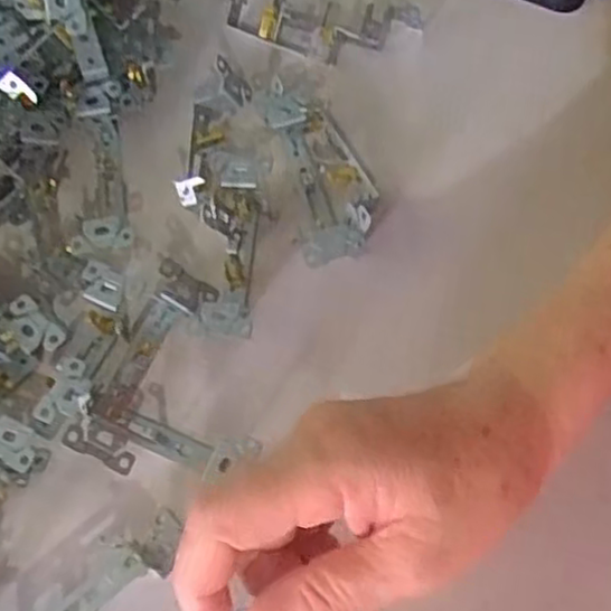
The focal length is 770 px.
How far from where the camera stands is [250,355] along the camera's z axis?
1.298 ft

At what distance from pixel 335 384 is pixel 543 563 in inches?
5.17

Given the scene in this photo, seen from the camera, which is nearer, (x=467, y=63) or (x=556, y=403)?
(x=556, y=403)

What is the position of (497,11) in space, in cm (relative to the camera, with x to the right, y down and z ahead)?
(11.9, -18.1, 47.9)

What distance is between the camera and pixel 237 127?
458 millimetres

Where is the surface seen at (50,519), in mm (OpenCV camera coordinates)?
(-121, 103, 375)

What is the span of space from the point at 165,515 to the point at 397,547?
15.2cm

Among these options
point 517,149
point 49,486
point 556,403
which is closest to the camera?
point 556,403

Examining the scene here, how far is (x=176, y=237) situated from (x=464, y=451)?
0.756ft

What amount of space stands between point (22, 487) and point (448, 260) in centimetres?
24.1

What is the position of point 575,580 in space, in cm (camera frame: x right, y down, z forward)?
(12.5, 12.7, 33.9)

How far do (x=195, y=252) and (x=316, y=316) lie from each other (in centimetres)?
7.9

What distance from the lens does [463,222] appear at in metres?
0.42

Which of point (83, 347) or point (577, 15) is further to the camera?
point (577, 15)

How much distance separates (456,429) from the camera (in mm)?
265

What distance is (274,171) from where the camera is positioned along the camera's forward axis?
1.459 feet

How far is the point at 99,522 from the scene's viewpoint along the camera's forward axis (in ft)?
1.22

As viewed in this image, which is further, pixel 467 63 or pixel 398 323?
pixel 467 63

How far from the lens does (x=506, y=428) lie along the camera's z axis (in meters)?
0.27

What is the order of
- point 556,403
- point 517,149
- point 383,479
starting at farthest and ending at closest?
point 517,149
point 556,403
point 383,479

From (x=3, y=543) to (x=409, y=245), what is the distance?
0.25m

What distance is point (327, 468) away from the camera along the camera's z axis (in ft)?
0.82

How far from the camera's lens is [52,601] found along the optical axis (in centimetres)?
35.4
